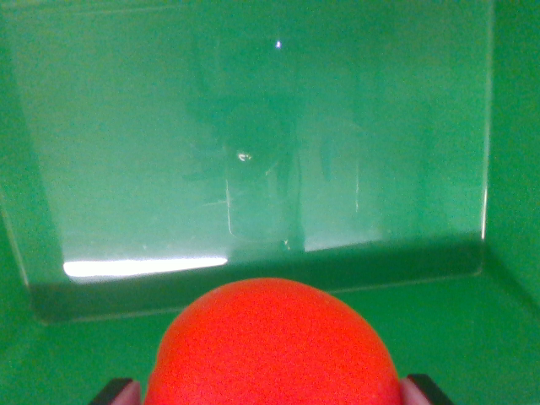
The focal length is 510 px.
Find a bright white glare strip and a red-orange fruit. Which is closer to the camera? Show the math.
Bright white glare strip: at (143, 267), depth ≈ 37.8 cm
Red-orange fruit: at (272, 346), depth ≈ 12.0 cm
Depths: 12.0 < 37.8
Answer: red-orange fruit
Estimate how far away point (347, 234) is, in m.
0.380
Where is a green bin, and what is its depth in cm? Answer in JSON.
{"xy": [506, 168], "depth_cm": 35.4}
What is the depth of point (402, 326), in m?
0.360
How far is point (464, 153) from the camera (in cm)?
36.6
